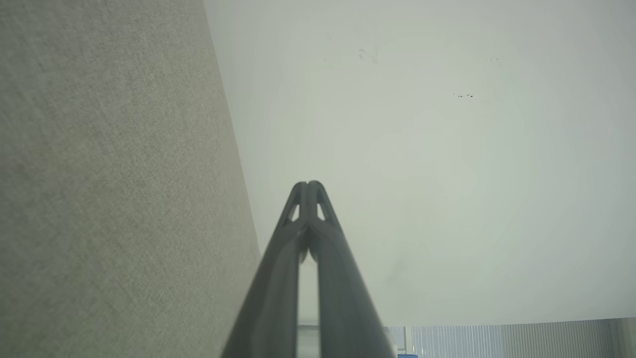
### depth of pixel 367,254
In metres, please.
0.781

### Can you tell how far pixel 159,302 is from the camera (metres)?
0.209

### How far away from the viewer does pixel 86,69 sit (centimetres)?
14.5

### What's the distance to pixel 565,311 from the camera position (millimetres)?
872

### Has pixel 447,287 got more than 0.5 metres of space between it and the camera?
Yes

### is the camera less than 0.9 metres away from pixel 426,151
Yes

